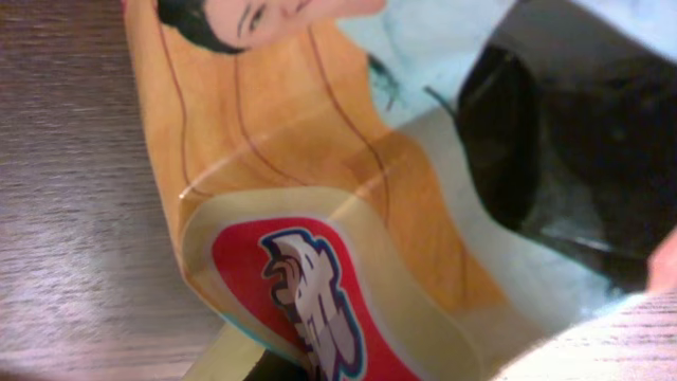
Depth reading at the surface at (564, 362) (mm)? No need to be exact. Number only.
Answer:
147
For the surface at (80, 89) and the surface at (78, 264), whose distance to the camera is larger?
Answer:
surface at (78, 264)
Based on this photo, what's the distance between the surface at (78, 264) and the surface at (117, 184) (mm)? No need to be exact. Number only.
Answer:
36
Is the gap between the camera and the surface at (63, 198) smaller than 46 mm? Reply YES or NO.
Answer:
NO
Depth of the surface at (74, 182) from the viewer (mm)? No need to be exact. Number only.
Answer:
102
